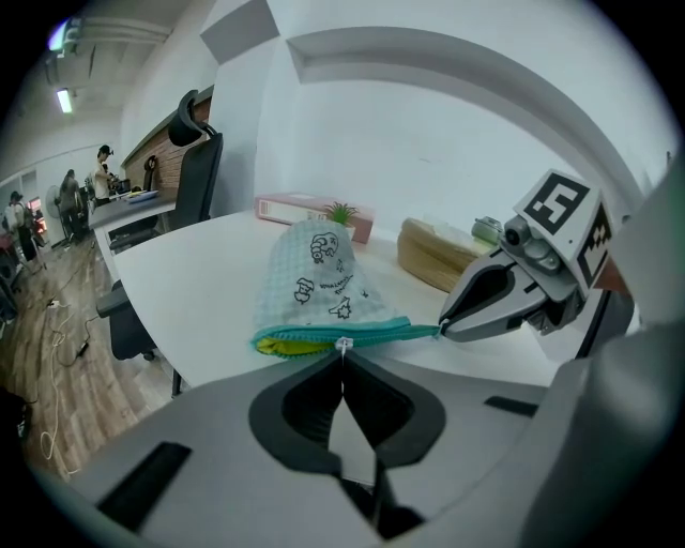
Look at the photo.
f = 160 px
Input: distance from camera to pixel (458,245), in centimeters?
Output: 23.2 cm.
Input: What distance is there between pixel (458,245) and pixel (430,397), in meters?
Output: 0.258 m.
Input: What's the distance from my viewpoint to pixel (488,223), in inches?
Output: 12.7 in.
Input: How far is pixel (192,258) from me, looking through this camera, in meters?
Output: 0.205 m.
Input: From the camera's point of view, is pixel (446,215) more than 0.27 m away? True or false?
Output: True.
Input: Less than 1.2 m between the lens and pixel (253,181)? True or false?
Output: True.
